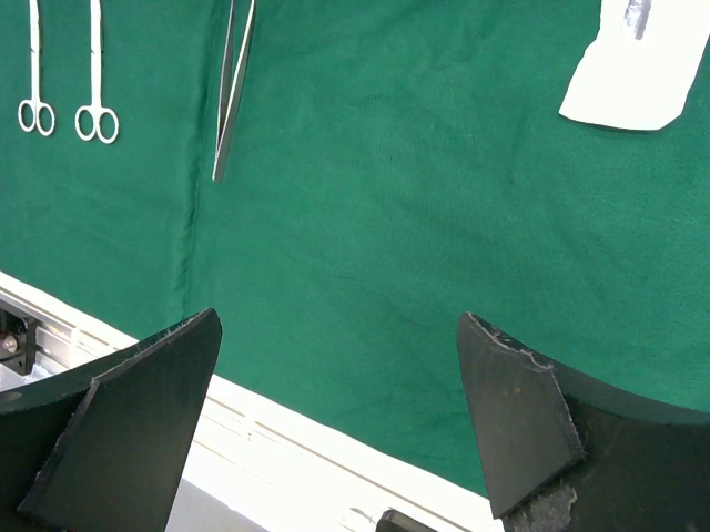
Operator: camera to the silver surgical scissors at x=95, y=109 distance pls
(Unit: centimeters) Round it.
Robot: 37
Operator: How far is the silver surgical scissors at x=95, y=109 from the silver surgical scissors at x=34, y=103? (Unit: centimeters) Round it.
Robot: 8
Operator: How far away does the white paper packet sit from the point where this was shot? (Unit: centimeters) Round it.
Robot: 21
